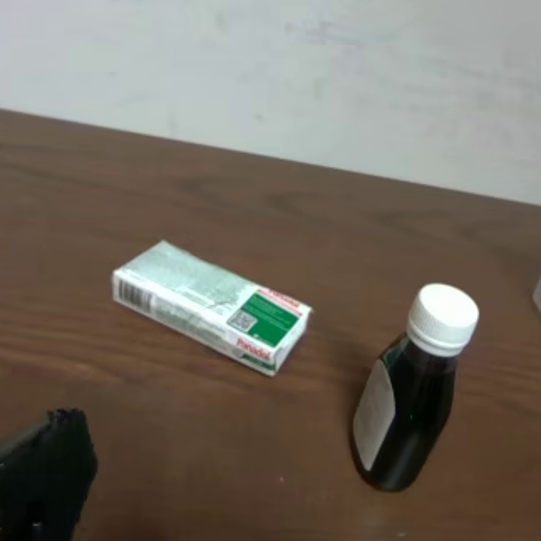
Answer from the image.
> What lateral correction lines the TCP up with the box at (x=230, y=314)? (in centimeters) Count right as positive.
-6.5
> What lateral correction lines the TCP up with the bottle at (x=406, y=401)? (in centimeters) Use signs: + is right.
3.4
> What lateral correction lines the TCP up with the white cap at (x=443, y=317)? (in centimeters) Use signs: + is right.
4.8
> Along the direction of approach, how far does the bottle at (x=406, y=401) lie ahead of the tips? (in centimeters)
13.0
> Along the tool's pointing axis, how far past the tip is the white cap at (x=443, y=317)? (in centimeters)
13.3
> Would moving the gripper 9 centimeters in its pointing direction leave it still before the box at (x=230, y=314)?
yep
